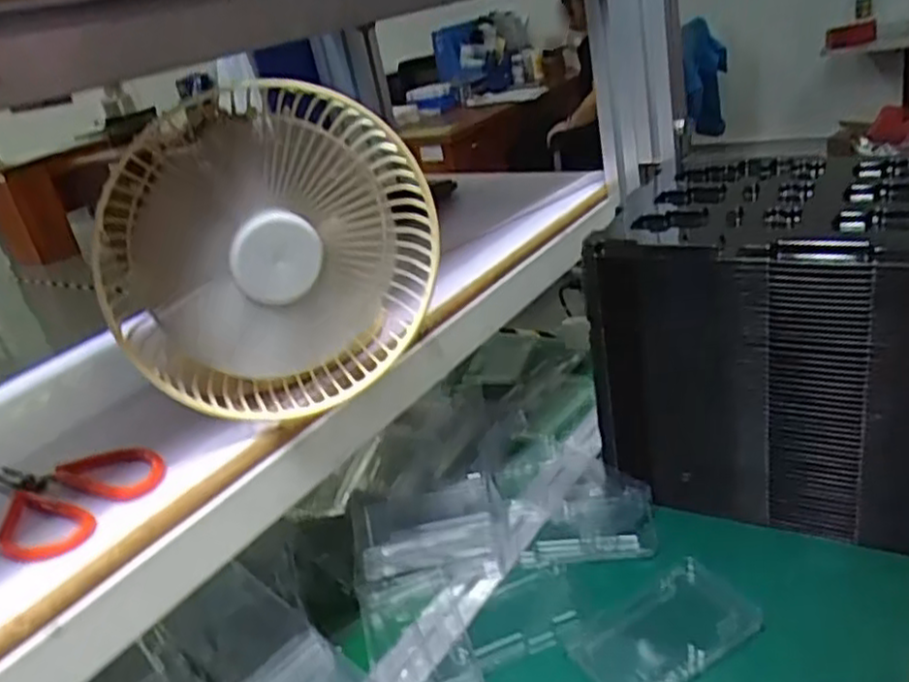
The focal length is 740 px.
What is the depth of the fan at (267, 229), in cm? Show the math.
Edges: (92, 244), (441, 244)
Real span ≈ 21.8 cm
Span in pixels = 441 − 92 = 349 px
Distance = focal length × real span / span in pixels = 740 × 21.8 / 349 = 46.2 cm
